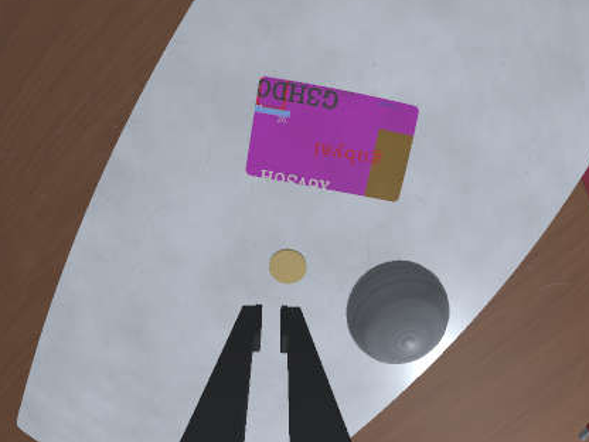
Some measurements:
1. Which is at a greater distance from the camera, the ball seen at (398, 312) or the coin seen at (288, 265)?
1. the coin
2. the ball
1
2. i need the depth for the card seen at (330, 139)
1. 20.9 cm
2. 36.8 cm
1
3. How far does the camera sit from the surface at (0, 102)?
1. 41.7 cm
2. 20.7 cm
2
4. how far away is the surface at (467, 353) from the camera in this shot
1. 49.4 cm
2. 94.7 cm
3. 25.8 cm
3
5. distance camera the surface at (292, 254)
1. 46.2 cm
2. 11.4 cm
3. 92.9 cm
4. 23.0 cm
4
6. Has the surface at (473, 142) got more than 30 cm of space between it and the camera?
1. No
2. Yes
1
